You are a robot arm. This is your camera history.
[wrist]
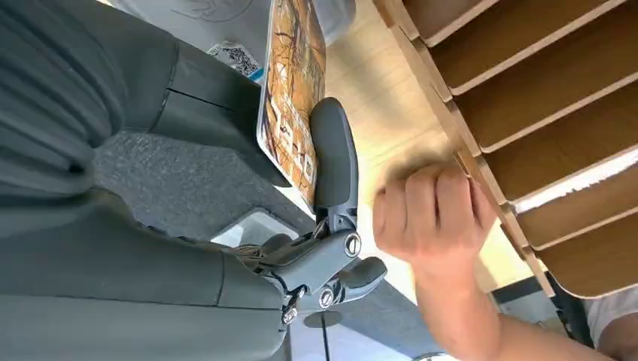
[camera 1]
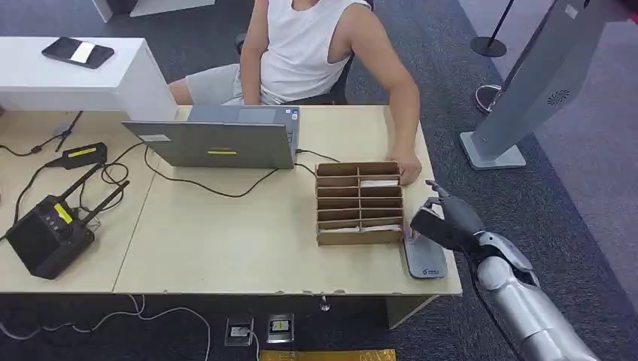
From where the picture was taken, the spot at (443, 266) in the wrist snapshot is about 11 inches away.
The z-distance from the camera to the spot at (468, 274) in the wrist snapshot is 12 inches.
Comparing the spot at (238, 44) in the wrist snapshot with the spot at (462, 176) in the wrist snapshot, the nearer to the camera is the spot at (238, 44) in the wrist snapshot.
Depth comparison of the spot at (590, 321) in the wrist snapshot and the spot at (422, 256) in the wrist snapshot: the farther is the spot at (590, 321) in the wrist snapshot.
